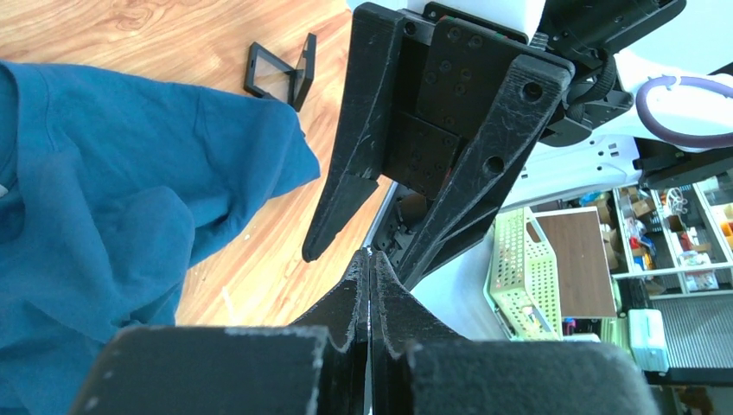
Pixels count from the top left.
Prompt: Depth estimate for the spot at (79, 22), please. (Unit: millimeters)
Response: 316

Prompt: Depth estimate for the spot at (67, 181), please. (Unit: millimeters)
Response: 227

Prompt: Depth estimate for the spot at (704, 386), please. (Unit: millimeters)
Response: 3335

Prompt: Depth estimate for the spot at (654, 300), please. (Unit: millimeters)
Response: 4007

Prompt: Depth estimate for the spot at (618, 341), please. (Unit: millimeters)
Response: 3533

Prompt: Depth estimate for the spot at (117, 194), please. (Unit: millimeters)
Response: 302

